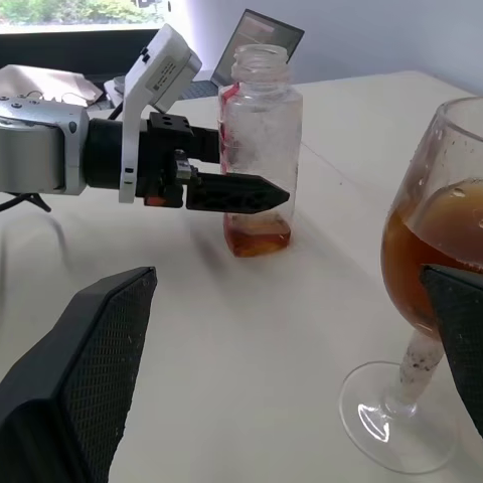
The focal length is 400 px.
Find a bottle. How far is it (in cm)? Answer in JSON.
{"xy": [260, 110], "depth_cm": 27.3}
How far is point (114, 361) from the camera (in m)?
0.074
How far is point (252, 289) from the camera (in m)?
0.311
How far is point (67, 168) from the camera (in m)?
0.268
